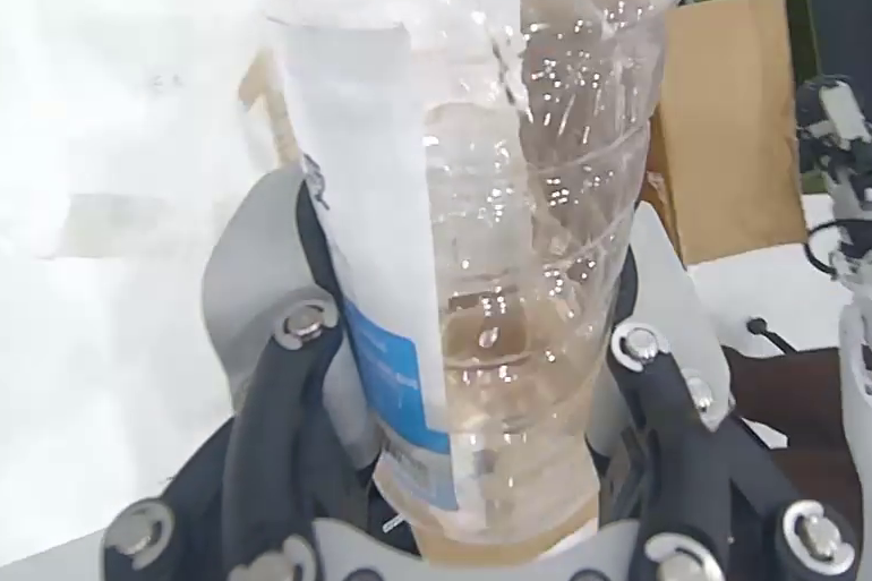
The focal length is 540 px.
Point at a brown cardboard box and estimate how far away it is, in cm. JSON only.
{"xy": [720, 182], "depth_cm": 48.6}
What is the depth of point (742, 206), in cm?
49.1
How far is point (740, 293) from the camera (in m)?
1.80
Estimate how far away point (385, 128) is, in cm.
6.8
